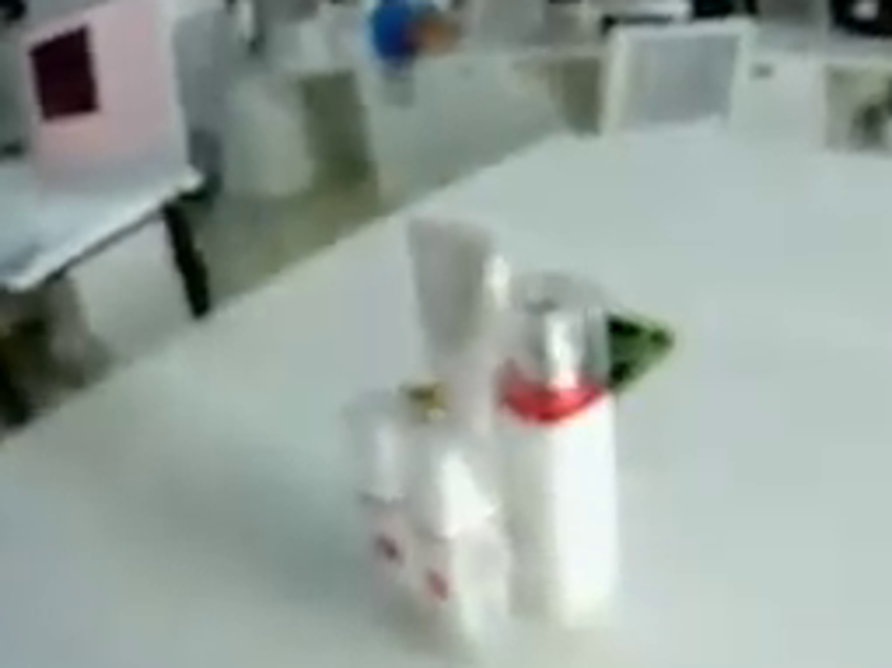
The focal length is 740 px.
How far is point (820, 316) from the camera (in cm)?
56.0
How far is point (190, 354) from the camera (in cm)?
68.8
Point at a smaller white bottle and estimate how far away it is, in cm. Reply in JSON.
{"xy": [456, 575], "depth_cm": 30.0}
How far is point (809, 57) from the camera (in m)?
2.031
